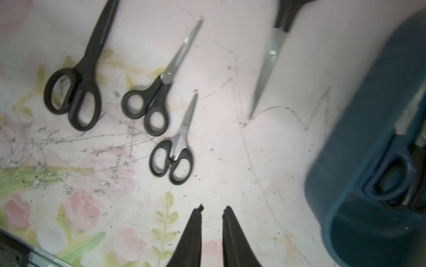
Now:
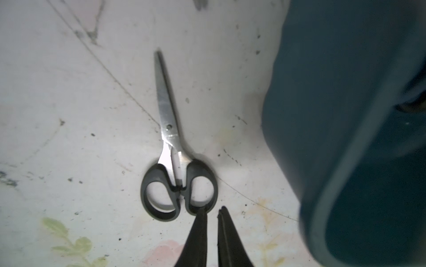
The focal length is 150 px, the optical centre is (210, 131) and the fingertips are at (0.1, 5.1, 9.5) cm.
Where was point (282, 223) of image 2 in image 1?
[299, 261]
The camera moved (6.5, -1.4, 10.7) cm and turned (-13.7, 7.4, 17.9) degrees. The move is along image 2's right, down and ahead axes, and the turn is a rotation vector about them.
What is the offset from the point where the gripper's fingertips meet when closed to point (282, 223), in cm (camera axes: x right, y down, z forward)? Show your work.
In image 1: (299, 261)
Lens distortion: small, but non-square pixels can throw off triangulation
Estimated depth ≈ 15.8 cm
Right of the camera ≈ 7.6 cm
Down from the camera ≈ 9.1 cm
From the fingertips = (right, down, depth) − fingertips = (7.6, 9.1, 15.8) − (0.1, 5.1, 9.5) = (7.5, 4.0, 6.3) cm
Is that point where the fingertips would close? no
